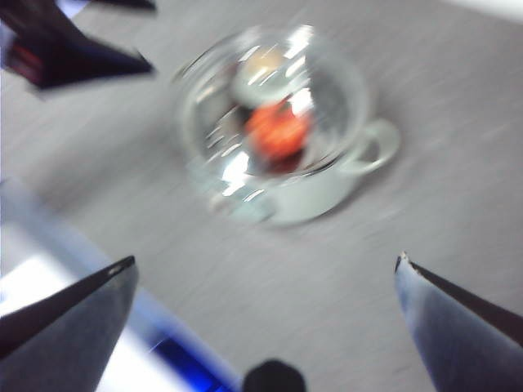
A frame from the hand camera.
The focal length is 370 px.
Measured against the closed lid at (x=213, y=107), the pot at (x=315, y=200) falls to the right in the image.
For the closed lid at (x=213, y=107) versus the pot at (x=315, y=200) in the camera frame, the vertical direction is up.
